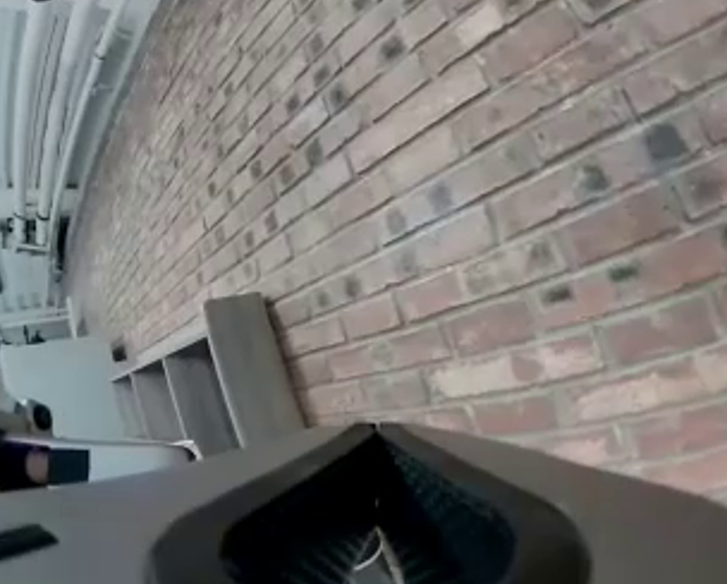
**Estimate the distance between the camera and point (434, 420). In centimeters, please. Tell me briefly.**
51.1 cm or so.

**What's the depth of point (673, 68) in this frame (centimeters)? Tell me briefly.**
25.3 cm, roughly.

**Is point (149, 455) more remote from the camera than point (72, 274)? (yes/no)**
No

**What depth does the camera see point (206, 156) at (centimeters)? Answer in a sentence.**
Its depth is about 83.5 cm.

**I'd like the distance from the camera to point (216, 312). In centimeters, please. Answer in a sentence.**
The camera is 62.2 cm from point (216, 312).

